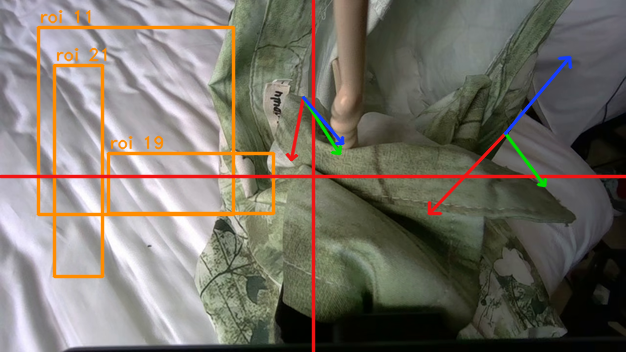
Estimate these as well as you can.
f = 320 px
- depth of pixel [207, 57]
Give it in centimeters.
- about 42.2 cm
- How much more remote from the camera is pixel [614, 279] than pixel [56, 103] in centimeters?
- about 5.4 cm
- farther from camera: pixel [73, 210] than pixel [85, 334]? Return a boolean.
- true
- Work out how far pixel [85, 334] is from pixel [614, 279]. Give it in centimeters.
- about 60.5 cm
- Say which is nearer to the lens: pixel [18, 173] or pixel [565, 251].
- pixel [18, 173]
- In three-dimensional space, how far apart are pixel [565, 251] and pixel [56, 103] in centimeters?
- about 65.4 cm
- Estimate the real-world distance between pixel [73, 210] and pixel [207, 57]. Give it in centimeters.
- about 24.4 cm
